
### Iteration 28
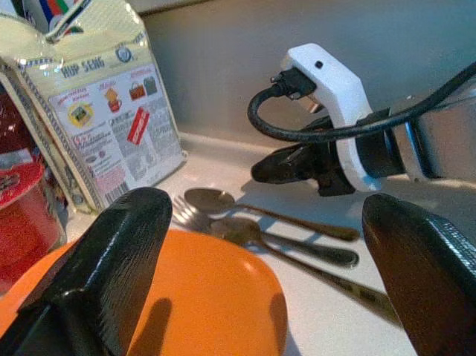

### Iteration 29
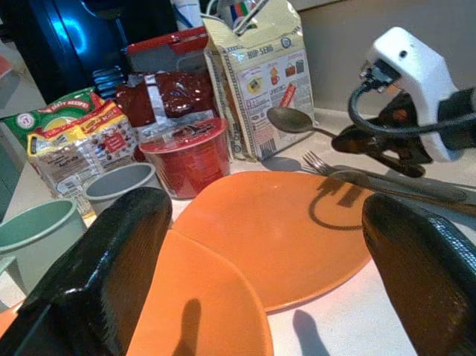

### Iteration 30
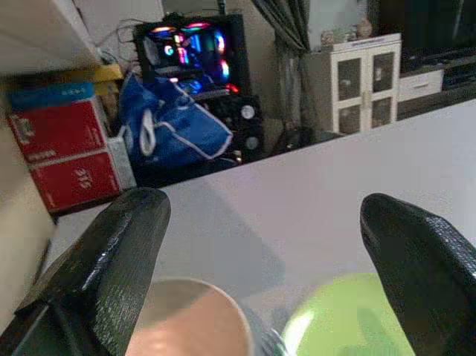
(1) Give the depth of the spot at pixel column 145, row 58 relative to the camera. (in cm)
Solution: 98.8cm
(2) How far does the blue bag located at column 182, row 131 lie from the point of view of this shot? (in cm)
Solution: 73.7cm
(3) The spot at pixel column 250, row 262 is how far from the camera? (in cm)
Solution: 36.5cm
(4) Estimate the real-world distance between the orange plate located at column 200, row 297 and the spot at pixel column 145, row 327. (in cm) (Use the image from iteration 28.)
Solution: 4.2cm
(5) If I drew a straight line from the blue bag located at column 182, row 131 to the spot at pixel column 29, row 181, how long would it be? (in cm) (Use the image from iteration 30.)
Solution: 33.2cm
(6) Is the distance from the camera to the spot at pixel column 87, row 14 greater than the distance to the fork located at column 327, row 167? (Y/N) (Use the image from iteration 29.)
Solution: Y
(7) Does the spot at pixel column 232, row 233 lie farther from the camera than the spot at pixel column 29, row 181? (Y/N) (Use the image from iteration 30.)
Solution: N
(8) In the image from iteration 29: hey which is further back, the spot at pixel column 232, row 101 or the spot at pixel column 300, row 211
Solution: the spot at pixel column 232, row 101
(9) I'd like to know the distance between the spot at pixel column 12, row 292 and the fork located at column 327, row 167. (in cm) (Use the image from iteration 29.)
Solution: 36.8cm
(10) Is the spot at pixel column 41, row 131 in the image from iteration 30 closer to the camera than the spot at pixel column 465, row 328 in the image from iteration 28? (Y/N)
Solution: N
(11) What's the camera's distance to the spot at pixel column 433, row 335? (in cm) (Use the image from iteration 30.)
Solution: 6.8cm
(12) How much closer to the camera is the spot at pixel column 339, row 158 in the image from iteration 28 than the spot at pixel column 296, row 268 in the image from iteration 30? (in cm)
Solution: 13.6cm
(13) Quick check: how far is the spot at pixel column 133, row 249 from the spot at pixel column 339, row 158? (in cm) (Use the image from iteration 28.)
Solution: 16.7cm
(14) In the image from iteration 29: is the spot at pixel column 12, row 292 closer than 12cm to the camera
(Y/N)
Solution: N
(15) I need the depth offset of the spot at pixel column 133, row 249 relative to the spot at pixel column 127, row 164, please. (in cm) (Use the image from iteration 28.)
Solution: -27.8cm
